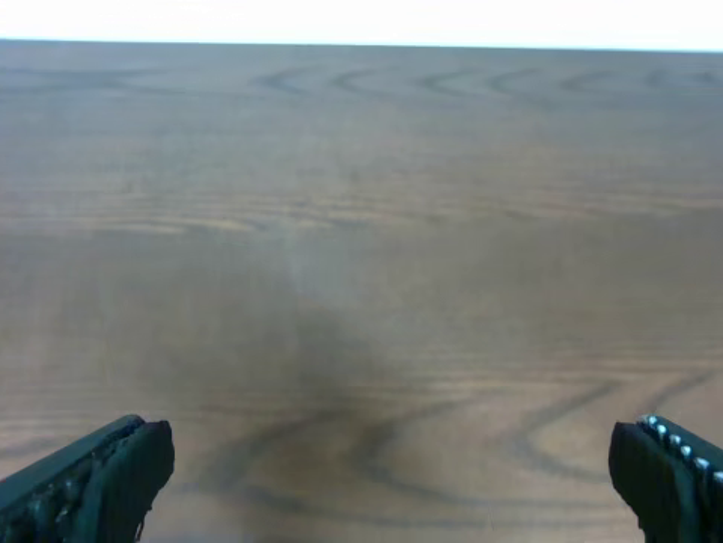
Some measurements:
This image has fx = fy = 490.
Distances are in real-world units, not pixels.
### Could you work out the distance between the spot at (163, 302) and the spot at (639, 305)?
about 40.6 centimeters

### Could you work out the distance between the spot at (482, 141) and the spot at (669, 141)?
about 24.0 centimeters

### Could you work out the distance between the spot at (116, 98) and the spot at (696, 356)?
about 64.7 centimeters

### Less than 30 centimeters from the camera: is that where the spot at (414, 76) is?
no

### For this image, determine the depth of the spot at (482, 141).
about 55.5 centimeters

### Depth to the spot at (639, 305), please.
about 41.7 centimeters

### hey which is further back, the spot at (669, 141) or the spot at (163, 302)
the spot at (669, 141)

